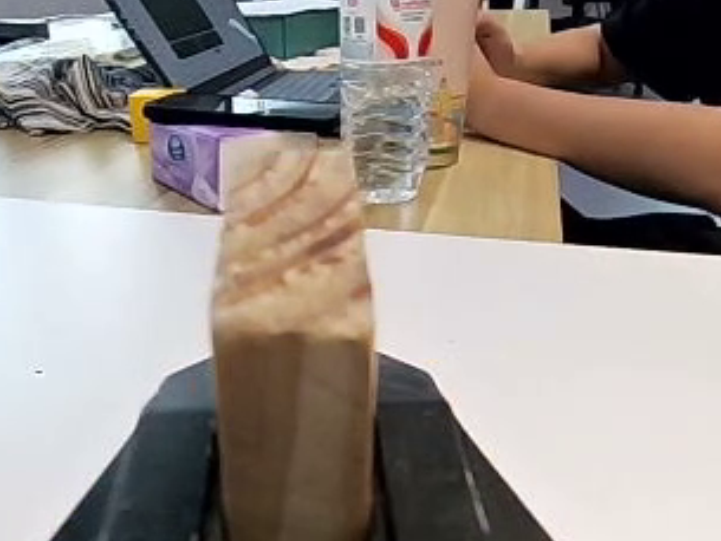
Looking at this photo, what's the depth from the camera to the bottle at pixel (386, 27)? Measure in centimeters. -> About 53.4cm
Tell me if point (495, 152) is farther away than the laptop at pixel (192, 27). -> No
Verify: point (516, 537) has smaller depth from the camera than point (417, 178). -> Yes
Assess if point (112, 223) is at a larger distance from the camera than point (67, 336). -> Yes
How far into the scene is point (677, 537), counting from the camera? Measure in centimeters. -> About 24.5cm
